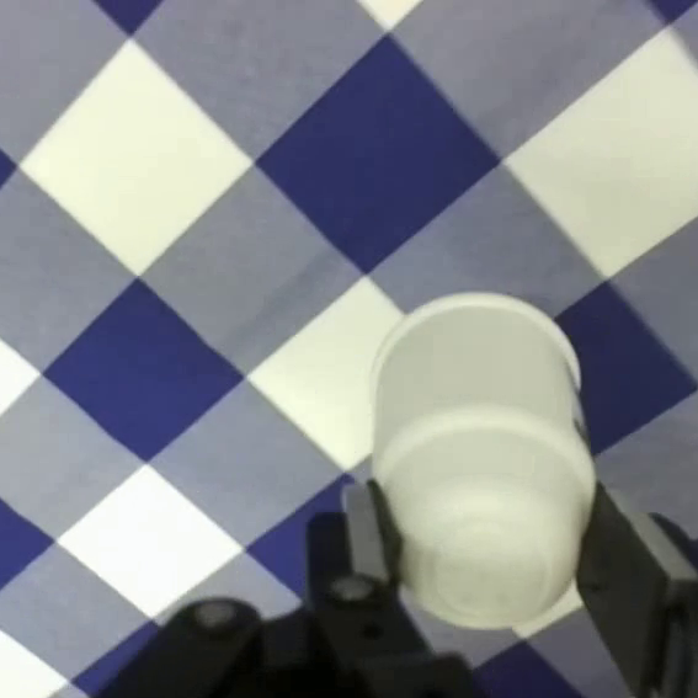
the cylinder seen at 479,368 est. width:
0.037 meters.
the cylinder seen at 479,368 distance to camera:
0.169 meters.
